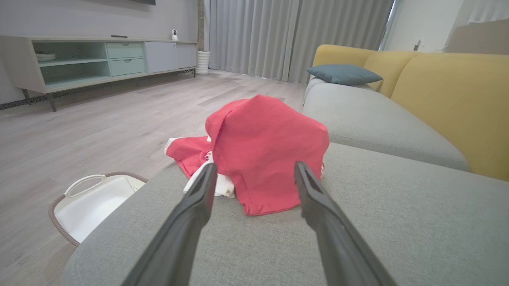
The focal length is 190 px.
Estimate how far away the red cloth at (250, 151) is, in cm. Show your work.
Physical span ≈ 13.0 cm
Edge pixels: (232, 181), (283, 103)
Span in pixels = √((283 - 232)² + (181 - 103)²) = 93 px
Distance = focal length × physical span / span in pixels = 190 × 13.0 / 93 = 26.6 cm
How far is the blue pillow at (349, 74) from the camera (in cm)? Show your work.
Physical span ≈ 54.0 cm
Edge pixels: (312, 74), (377, 74)
Span in pixels = 377 - 312 = 65 px
Distance = focal length × physical span / span in pixels = 190 × 54.0 / 65 = 157.8 cm
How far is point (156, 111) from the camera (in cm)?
159.3
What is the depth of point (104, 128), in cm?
122.7
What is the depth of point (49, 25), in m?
1.44
